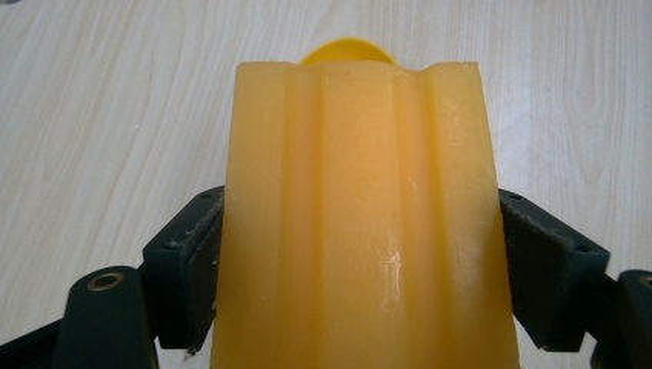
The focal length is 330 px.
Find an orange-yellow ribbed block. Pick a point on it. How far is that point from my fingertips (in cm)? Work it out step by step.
Where the fingertips would meet: pixel (356, 203), depth ≈ 11.2 cm
Orange-yellow ribbed block: pixel (363, 285), depth ≈ 7.5 cm
Ahead = object depth - fingertip depth = 7.5 - 11.2 = -3.7 cm
Right of the fingertips ≈ -0.2 cm
Down from the fingertips ≈ 1.6 cm
Distance = √(ahead² + right² + down²) = √((-3.7)² + (-0.2)² + 1.6²) = 4.0 cm
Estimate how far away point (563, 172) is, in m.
0.204
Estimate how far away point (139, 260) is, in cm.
21.0
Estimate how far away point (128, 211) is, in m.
0.219
